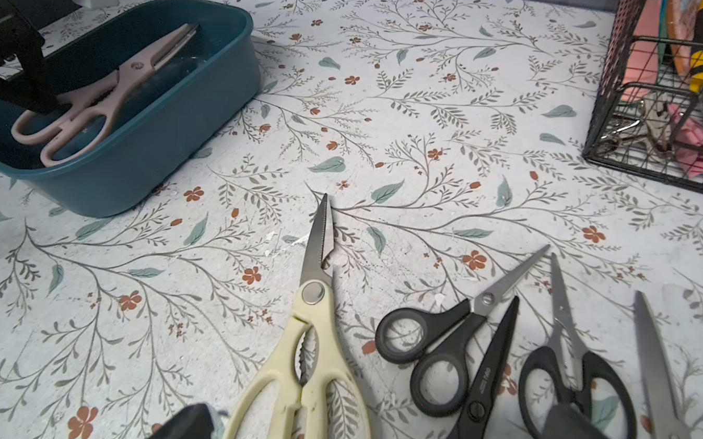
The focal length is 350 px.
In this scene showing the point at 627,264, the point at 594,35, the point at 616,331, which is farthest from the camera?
the point at 594,35

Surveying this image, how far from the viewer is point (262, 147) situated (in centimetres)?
35.0

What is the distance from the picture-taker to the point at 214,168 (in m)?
0.34

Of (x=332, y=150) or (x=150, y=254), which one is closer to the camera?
(x=150, y=254)

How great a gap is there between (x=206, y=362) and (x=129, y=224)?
0.484 ft

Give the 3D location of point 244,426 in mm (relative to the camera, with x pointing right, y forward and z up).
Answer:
(-61, 209, -112)

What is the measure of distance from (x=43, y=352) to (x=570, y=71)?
1.663ft

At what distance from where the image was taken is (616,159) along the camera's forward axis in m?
0.28

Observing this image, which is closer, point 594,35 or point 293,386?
point 293,386

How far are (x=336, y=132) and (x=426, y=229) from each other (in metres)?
0.14

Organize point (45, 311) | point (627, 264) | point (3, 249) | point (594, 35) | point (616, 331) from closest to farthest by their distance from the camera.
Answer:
point (616, 331), point (627, 264), point (45, 311), point (3, 249), point (594, 35)

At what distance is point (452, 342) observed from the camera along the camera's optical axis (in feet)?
0.69

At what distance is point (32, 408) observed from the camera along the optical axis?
9.21 inches

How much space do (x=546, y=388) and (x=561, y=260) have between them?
3.37 inches

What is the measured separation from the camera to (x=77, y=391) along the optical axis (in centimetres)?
23.7

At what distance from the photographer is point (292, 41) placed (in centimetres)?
46.3

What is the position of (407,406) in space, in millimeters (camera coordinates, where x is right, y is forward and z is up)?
(33, 201, -101)

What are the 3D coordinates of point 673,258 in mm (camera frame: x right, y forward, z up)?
(225, 225, -25)

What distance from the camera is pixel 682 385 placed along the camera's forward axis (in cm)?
18.3

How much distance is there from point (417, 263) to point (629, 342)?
139 millimetres

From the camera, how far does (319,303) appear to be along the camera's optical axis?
23.7 cm

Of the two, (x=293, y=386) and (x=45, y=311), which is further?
(x=45, y=311)

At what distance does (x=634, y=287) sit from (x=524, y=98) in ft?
0.66
